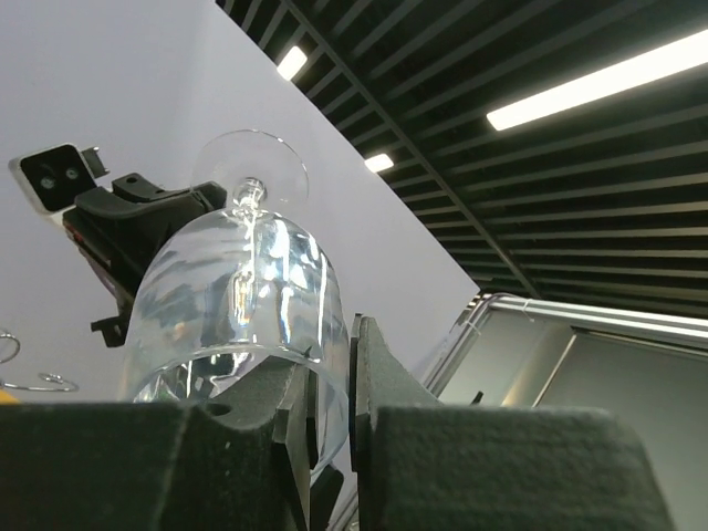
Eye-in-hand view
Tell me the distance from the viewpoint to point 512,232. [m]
2.81
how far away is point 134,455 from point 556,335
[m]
3.76
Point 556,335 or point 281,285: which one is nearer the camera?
point 281,285
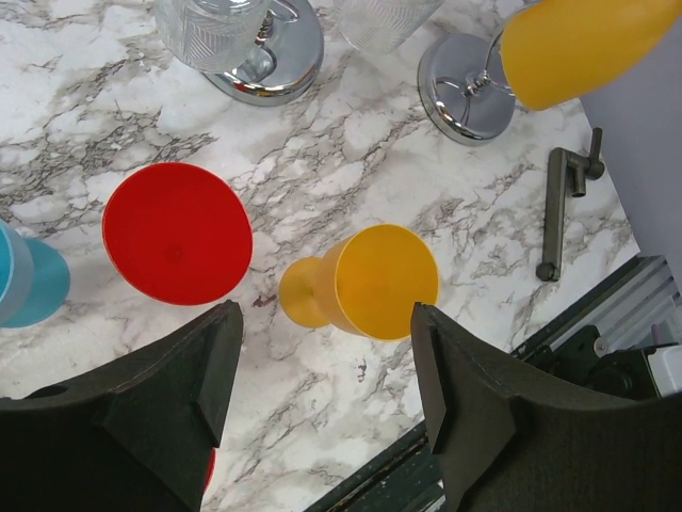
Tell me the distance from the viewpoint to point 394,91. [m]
0.51
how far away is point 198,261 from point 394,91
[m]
0.37
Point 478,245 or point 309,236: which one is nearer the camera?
point 309,236
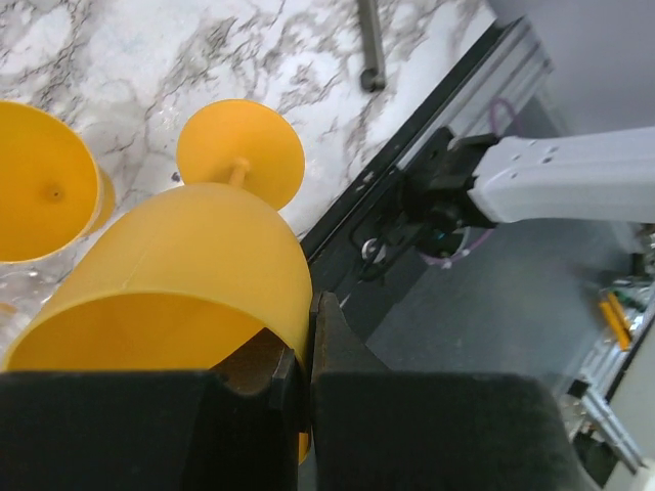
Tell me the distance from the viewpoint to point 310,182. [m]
0.45
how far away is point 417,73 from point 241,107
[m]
0.35
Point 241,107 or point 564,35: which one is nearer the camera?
point 241,107
